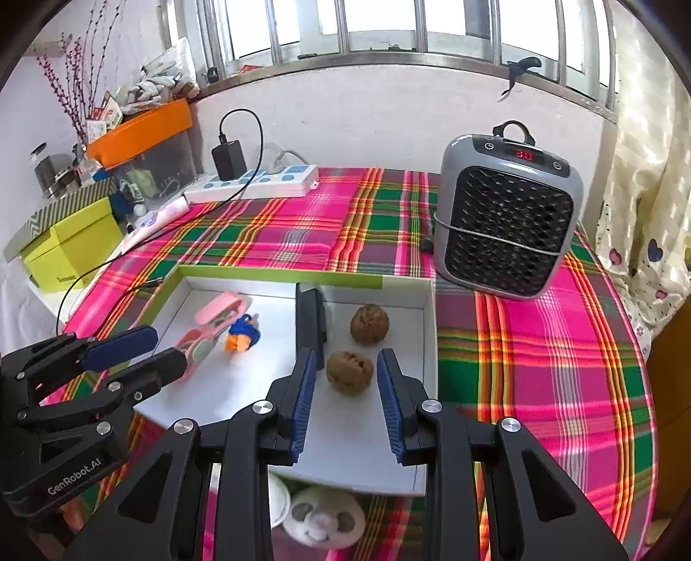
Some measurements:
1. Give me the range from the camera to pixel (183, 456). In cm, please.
Approx. 5.2 cm.
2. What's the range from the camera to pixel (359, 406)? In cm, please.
Approx. 16.3 cm.
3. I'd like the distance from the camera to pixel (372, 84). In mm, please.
Approx. 371 mm.
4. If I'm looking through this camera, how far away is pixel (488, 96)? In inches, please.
Approx. 12.7 in.
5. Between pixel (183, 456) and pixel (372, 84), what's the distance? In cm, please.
Approx. 53.0 cm.
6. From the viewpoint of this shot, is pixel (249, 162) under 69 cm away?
Yes.
